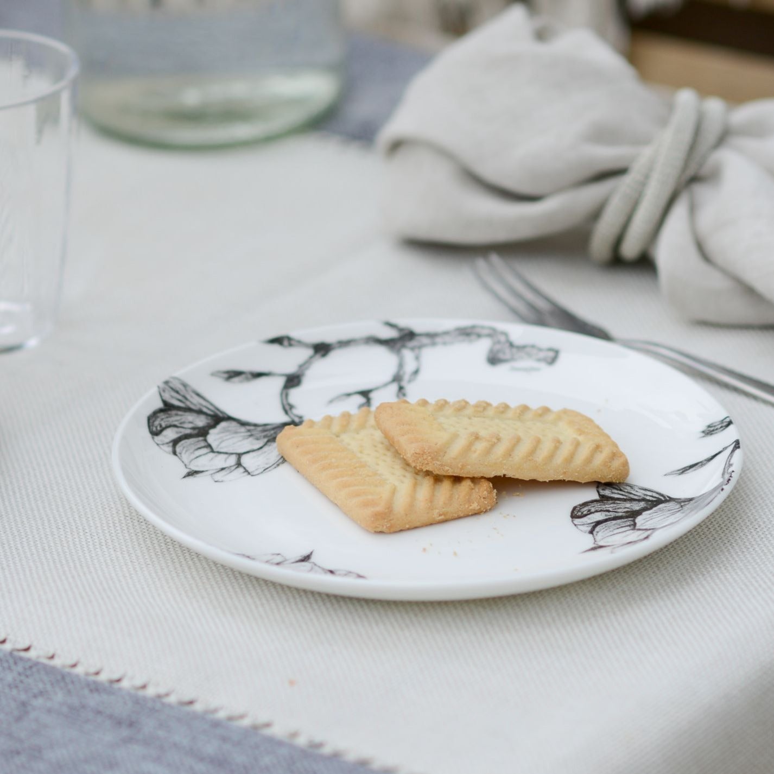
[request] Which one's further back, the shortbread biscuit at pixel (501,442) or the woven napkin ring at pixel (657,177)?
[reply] The woven napkin ring is further.
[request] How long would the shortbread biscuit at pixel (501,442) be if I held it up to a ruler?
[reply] That's around 2.4 in.
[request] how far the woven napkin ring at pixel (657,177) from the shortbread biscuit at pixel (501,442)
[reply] Best guess: 6.4 in.
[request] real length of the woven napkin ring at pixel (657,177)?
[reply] About 2.6 in.
